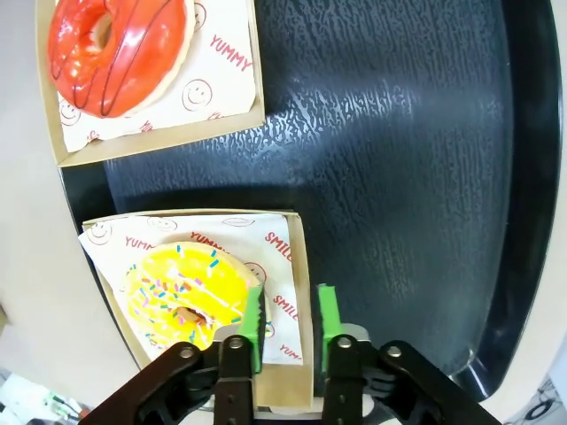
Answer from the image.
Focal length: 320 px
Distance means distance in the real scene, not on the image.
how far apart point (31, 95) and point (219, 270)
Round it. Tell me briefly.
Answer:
I'd say 0.20m.
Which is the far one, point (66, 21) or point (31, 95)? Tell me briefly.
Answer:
Point (31, 95) is the farther one.
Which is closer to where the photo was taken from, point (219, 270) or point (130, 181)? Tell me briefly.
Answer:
The nearer one is point (219, 270).
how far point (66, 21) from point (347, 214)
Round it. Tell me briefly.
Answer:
It's about 0.19m.
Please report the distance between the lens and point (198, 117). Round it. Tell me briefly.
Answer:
About 0.15m from the camera.
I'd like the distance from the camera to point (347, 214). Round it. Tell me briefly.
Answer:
It's 0.18m away.
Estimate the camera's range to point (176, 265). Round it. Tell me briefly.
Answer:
I'd say 0.16m.
